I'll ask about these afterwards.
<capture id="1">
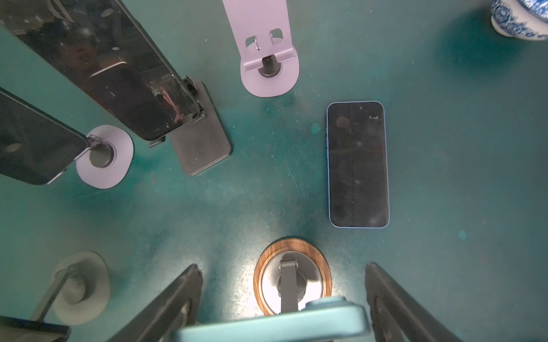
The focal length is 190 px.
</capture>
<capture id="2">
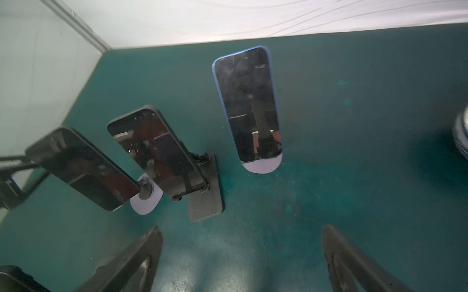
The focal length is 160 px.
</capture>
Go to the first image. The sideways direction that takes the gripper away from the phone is left.
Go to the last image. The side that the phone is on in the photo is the left.
